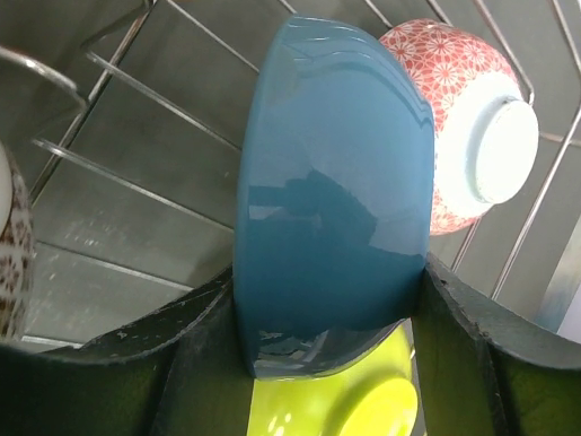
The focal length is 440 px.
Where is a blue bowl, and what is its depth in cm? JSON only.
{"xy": [337, 177], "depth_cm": 9.8}
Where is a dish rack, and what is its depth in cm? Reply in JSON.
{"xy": [131, 175], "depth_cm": 17.7}
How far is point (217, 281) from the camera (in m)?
0.11
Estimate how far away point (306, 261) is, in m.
0.10
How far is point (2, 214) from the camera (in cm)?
7.7
